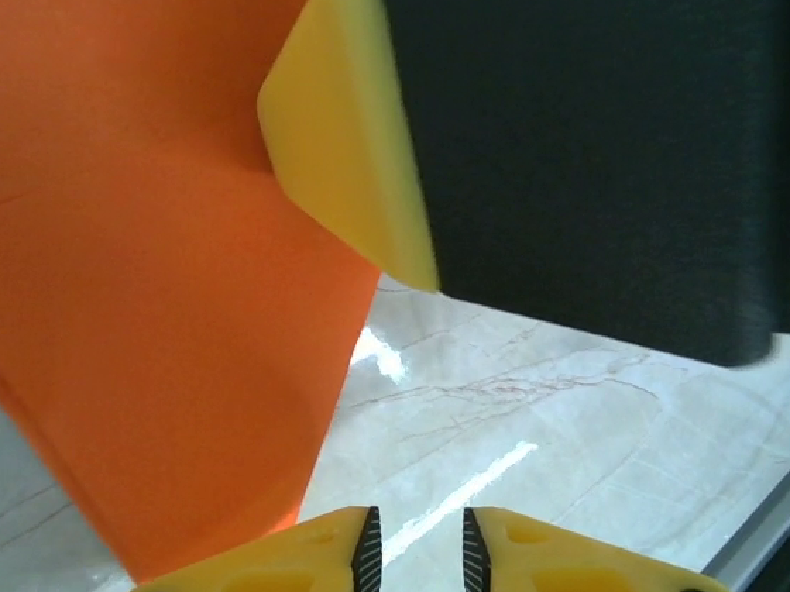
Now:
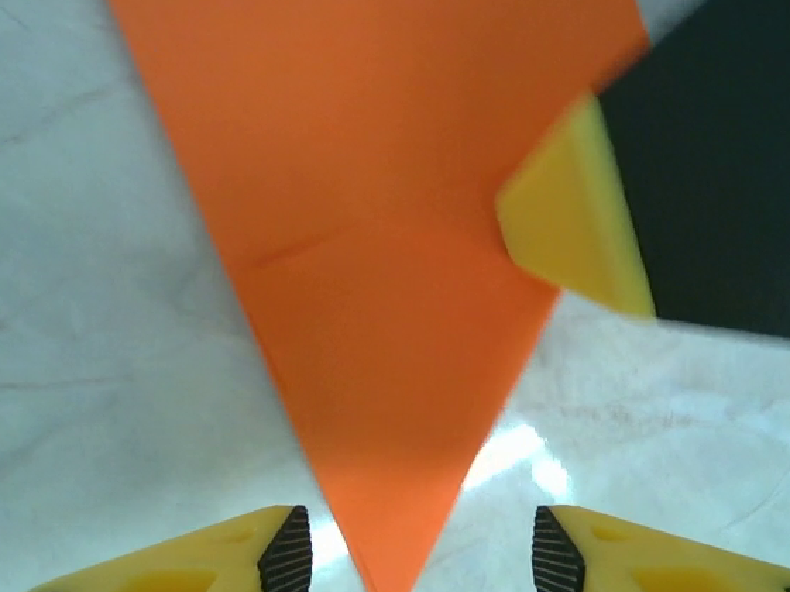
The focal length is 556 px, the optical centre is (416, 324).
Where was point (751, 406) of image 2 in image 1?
[630, 359]
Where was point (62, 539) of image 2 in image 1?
out of view
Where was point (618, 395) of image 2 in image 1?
[506, 364]
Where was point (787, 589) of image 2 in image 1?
on the gripper
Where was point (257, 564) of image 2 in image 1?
on the gripper
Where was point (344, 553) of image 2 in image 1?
out of view
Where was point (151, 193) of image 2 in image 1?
out of view
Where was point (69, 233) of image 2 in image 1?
out of view
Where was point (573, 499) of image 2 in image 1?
[453, 486]
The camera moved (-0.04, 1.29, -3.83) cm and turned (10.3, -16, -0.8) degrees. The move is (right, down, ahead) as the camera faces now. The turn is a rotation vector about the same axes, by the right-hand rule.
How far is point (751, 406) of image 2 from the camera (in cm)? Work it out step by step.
Same point in image 1: (630, 359)
Lens distortion: small
Without the rotation = (630, 359) rotated by (-10.3, 16, 0.8) degrees = (846, 482)
Shift in x = 846 - 751 = 95 px
Pixels from centre = 846 - 416 = 430 px
Depth = (focal length * move right - pixels from centre * move ahead) / shift = (556 * (-0.04) - 430 * (-3.83)) / 95 = (-22.24 - (-1646.9)) / 95 = 1624.66 / 95 = 17.1 cm
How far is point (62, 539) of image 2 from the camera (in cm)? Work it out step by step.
Same point in image 1: out of view, so can't triangulate
Estimated depth ~ 11.5 cm
